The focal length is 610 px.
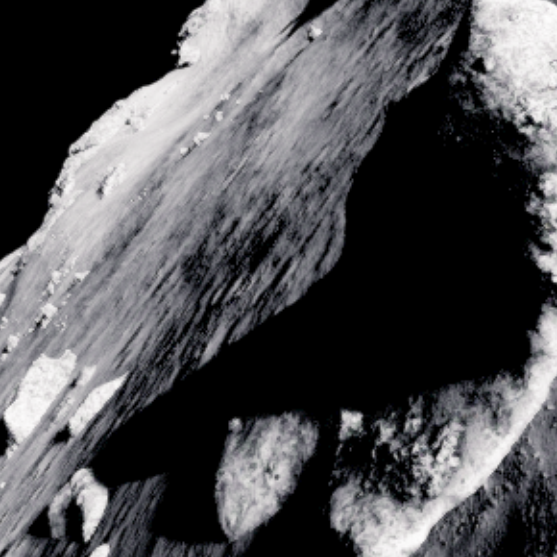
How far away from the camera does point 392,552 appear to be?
6.55 metres

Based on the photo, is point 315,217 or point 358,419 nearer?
point 358,419

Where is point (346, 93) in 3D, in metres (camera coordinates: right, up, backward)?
(3.31, 9.84, -32.72)

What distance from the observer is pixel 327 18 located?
78.4 metres

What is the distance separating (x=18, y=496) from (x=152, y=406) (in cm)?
983

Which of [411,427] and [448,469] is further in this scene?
[411,427]

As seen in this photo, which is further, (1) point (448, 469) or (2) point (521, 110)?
(2) point (521, 110)

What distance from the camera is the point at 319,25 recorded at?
7902 centimetres

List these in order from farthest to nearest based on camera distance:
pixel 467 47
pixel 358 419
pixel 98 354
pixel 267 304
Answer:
1. pixel 98 354
2. pixel 267 304
3. pixel 358 419
4. pixel 467 47

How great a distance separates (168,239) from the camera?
44556 mm

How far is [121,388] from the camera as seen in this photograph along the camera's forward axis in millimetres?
23935

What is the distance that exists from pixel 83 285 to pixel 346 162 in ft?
169

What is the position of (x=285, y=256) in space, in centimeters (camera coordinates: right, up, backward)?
(4, 73, -1891)

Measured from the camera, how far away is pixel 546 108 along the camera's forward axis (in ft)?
23.3

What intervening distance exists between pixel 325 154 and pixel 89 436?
14638mm

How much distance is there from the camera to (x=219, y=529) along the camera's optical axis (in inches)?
389

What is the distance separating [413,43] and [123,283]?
27.4 m

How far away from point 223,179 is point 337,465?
1469 inches

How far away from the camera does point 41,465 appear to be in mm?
24893

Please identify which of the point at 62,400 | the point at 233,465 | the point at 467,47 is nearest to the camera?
the point at 467,47

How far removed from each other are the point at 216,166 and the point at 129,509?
135ft

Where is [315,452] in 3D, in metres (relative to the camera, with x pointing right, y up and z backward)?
(0.43, -2.42, -9.08)

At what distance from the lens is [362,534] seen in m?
6.85
